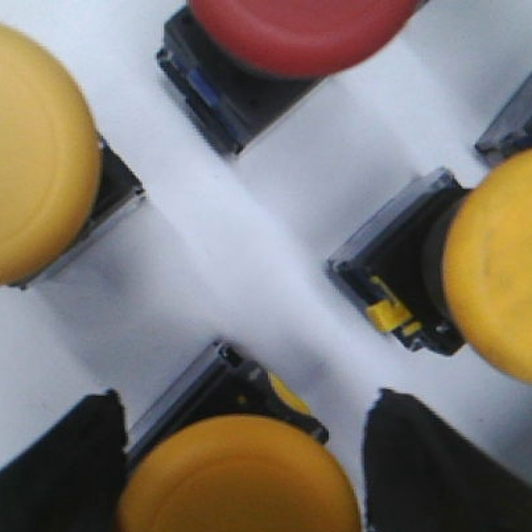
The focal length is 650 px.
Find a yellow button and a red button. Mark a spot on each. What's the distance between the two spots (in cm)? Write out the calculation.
Yellow button: at (239, 508), depth: about 9.5 cm
Red button: at (289, 38), depth: about 9.4 cm
Offset across the image: about 6.9 cm
Depth offset = 9.5 - 9.4 = 0.1 cm
Straight-line distance = sqrt(offset across the image^2 + depth offset^2) = sqrt(6.9^2 + 0.1^2) = 6.9 cm
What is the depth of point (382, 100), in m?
0.172
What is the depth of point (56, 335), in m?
0.165
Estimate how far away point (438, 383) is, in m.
0.177
